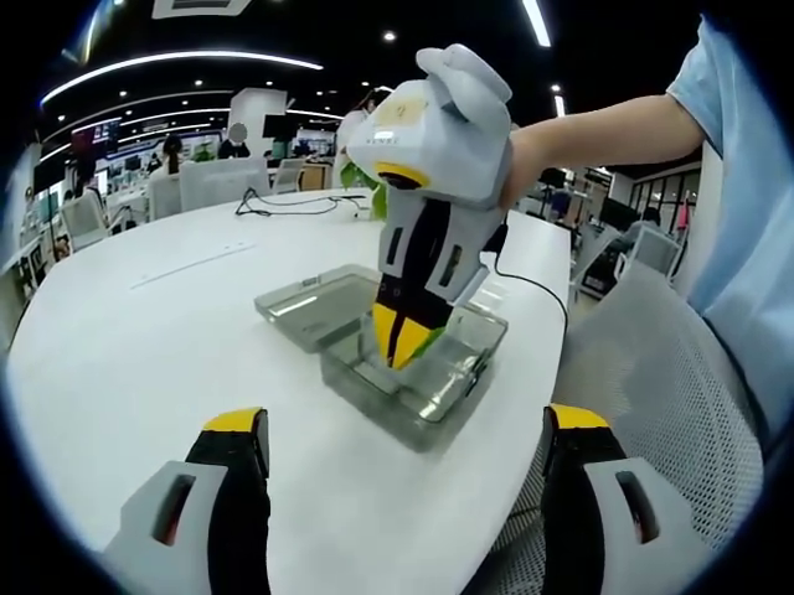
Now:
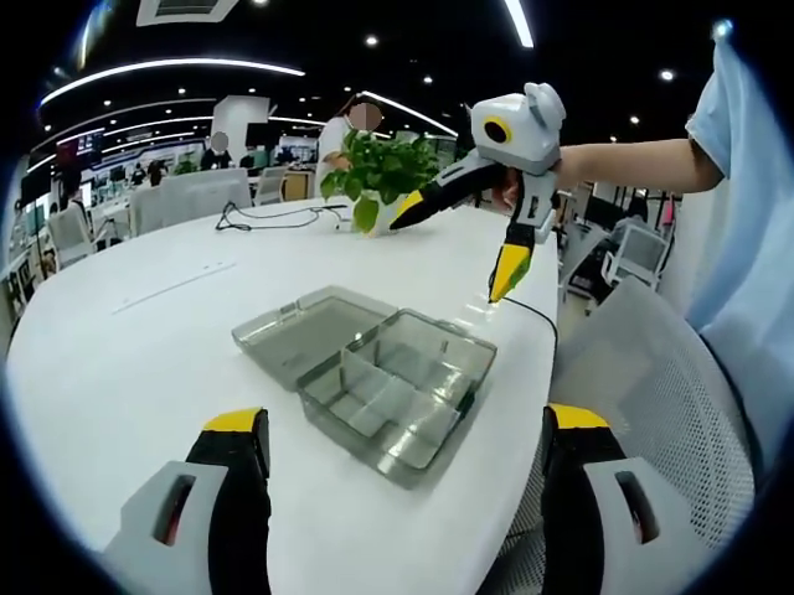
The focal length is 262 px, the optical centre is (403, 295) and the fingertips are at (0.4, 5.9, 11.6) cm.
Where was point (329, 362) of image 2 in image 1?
[349, 327]
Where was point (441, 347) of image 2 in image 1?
[455, 321]
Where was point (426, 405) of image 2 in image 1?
[439, 373]
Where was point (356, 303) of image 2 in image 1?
[375, 279]
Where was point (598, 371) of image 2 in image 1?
[605, 352]
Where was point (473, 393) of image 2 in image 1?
[485, 362]
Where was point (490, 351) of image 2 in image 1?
[502, 326]
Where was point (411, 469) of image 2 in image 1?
[423, 433]
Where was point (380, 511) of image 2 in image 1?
[391, 472]
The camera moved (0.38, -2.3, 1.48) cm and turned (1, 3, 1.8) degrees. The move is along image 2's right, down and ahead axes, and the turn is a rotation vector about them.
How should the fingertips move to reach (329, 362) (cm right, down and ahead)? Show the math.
Same point in image 1: (349, 327)
Lens distortion: too large to triangulate
Depth by eye ≈ 21.1 cm
Right of the camera ≈ -6.3 cm
Down from the camera ≈ 5.7 cm
Offset = (right, down, depth) - fingertips = (-6.3, 5.7, 21.1) - (0.4, 5.9, 11.6) = (-6.7, -0.2, 9.5) cm
If I closed now, would that point be between the fingertips? no
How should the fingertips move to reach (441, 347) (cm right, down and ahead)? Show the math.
Same point in image 1: (455, 321)
Lens distortion: small
Without the rotation = (455, 321) rotated by (-1, -3, -1.8) degrees = (442, 324)
Shift in y = 324 - 347 = -23 px
Pixels from centre = 324 - 295 = 29 px
Depth = (focal length · move down - pixels from centre · move ahead) / shift = (262 · (-2.3) - 29 · 1.48) / (-23) = (-602.6 - 42.92) / (-23) = -645.52 / (-23) = 28.1 cm
Right of the camera = (x - centre x) · depth / focal length = (441 - 403) · 28.1 / 262 = 4.1 cm
Down from the camera = (y - centre y) · depth / focal length = (347 - 295) · 28.1 / 262 = 5.6 cm
Offset = (right, down, depth) - fingertips = (4.1, 5.6, 28.1) - (0.4, 5.9, 11.6) = (3.7, -0.3, 16.5) cm
If I closed now, would that point be between the fingertips? no
